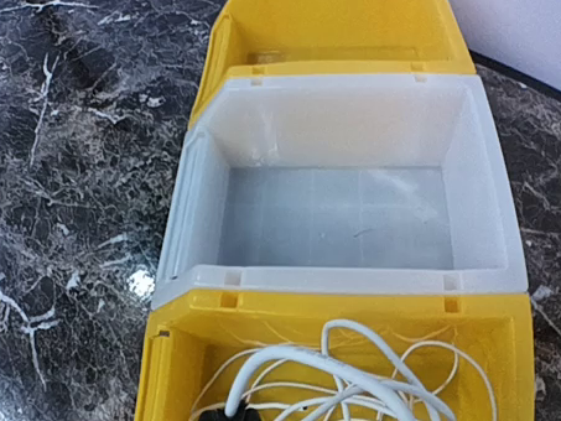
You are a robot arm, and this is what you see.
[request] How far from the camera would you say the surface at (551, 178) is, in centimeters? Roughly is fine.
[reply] It's roughly 26 cm from the lens.
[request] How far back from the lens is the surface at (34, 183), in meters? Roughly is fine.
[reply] Looks like 0.32 m.
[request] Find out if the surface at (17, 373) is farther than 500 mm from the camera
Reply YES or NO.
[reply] NO.
